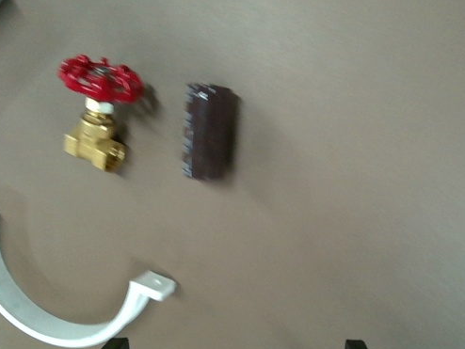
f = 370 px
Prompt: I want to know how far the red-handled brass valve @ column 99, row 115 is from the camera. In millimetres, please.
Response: Around 252 millimetres.

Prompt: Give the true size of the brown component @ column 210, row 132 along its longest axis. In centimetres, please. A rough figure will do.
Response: Around 6 centimetres.

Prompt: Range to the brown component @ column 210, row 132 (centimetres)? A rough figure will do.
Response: Around 24 centimetres.

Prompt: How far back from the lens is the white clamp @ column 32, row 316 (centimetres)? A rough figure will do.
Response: Around 32 centimetres.

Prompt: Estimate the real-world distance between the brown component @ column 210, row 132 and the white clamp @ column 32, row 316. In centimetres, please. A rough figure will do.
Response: Around 24 centimetres.

